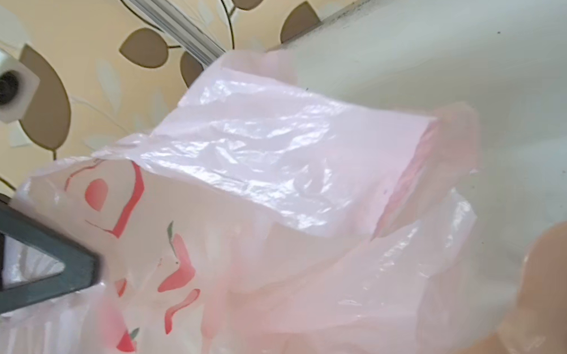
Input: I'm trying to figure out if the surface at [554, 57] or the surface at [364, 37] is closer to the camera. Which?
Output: The surface at [554, 57].
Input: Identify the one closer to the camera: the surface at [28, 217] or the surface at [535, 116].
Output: The surface at [28, 217].
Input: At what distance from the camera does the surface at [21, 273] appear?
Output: About 17.1 centimeters.
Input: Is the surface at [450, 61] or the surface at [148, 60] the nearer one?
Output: The surface at [450, 61].
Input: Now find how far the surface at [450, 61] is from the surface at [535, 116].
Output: About 11.2 centimeters.
